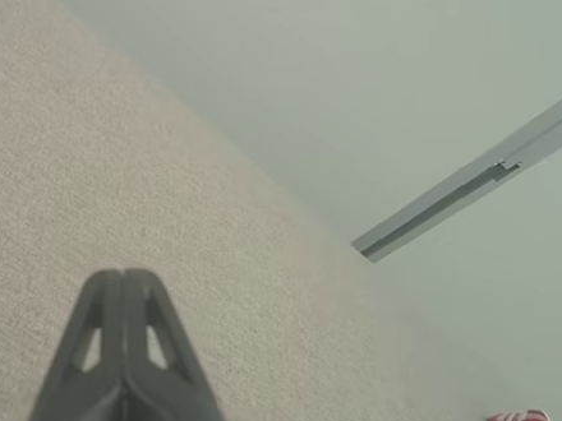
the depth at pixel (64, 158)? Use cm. Estimated at 31.0 centimetres.
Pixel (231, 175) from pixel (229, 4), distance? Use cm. approx 39.0 centimetres
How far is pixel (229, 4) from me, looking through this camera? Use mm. Pixel (229, 4) sits about 790 millimetres away.
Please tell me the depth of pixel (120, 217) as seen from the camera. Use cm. Roughly 31.8 centimetres.
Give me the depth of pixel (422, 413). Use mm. It's about 469 millimetres away.
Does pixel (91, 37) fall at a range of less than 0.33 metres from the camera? No.
